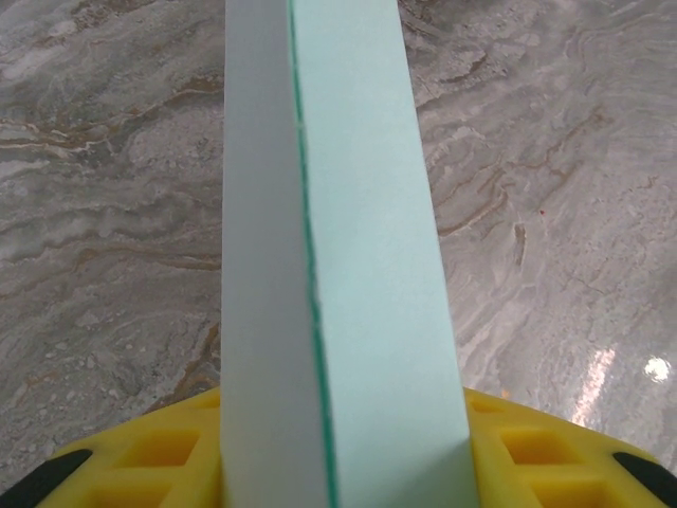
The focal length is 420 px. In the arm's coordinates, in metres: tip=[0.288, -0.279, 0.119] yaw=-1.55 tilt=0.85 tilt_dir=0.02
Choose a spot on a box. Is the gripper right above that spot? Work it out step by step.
Box: at (349, 243)
Going straight down, the gripper lands at: (349, 410)
Error right in the picture ≈ 0.001 m
Error up in the picture ≈ 0.025 m
Picture right, in the arm's axes = (cos(yaw), sin(yaw)) = (cos(-1.55), sin(-1.55)) = (0.021, -1.000)
Picture up, in the arm's axes = (-sin(yaw), cos(yaw)) = (1.000, 0.021)
Move = error right · picture right + error up · picture up = 0.001 · (0.021, -1.000) + 0.025 · (1.000, 0.021) = (0.025, 0.000) m
New position = tip + move = (0.288, -0.279) + (0.025, 0.000) = (0.313, -0.279) m
Distance to move = √(0.025² + 0.000²) = 0.025 m
Lined up (within 0.02 m)? 0.025 ≥ 0.02, so no
